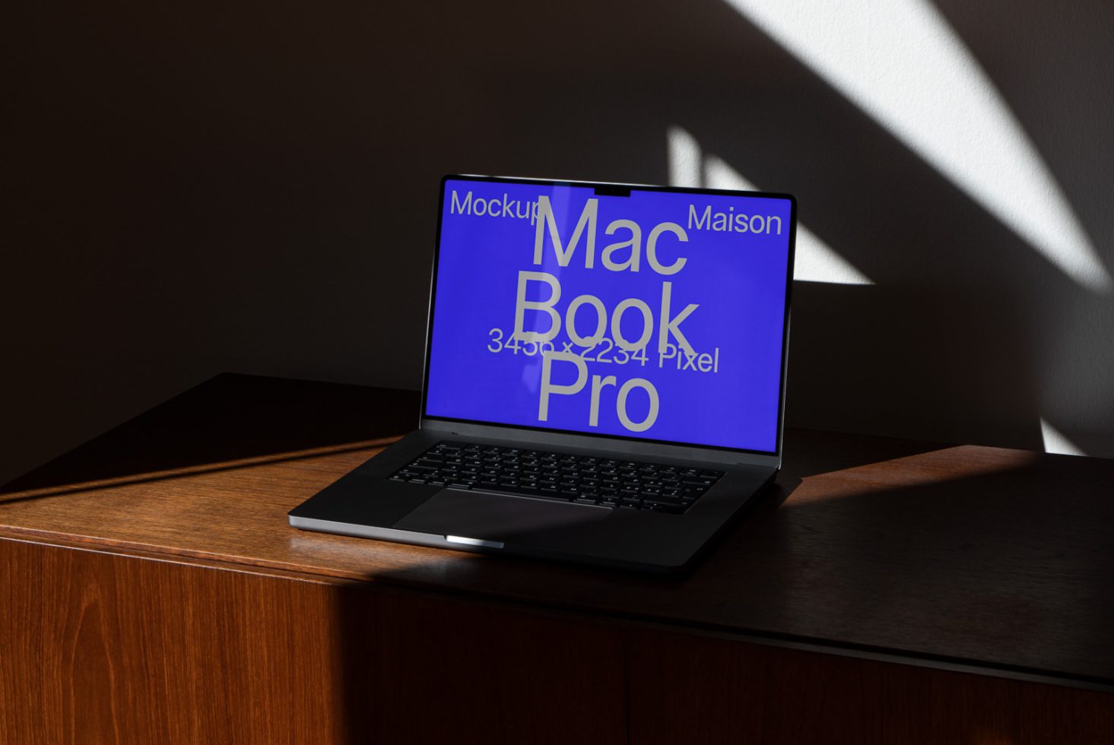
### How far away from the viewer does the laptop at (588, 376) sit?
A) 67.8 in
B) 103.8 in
A)

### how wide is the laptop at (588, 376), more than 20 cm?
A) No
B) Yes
B)

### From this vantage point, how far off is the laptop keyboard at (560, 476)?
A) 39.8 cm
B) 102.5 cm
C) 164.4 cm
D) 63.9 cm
C)

